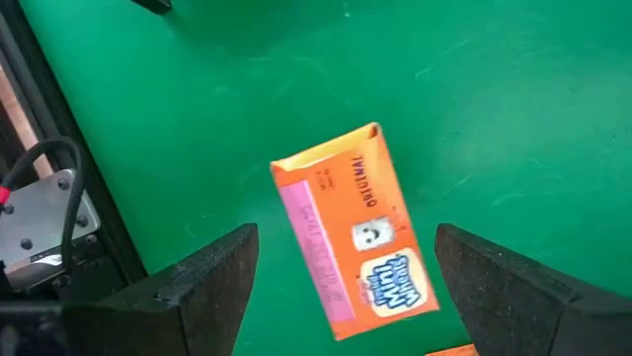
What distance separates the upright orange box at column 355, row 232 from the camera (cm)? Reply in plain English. The estimated depth of the upright orange box at column 355, row 232 from the camera is 11.1 cm.
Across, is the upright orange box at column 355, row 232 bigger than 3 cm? yes
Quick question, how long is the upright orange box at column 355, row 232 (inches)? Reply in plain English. End to end, the upright orange box at column 355, row 232 spans about 2.7 in.
